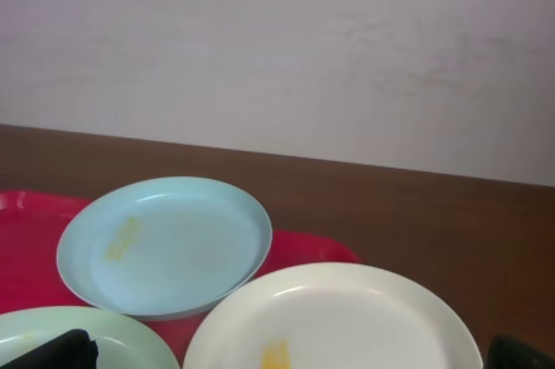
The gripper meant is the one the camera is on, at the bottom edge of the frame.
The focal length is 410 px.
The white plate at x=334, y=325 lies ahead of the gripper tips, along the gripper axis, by 7 inches.
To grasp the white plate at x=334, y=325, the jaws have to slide right.
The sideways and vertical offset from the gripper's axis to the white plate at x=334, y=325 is 1 inch to the right and 5 inches down.
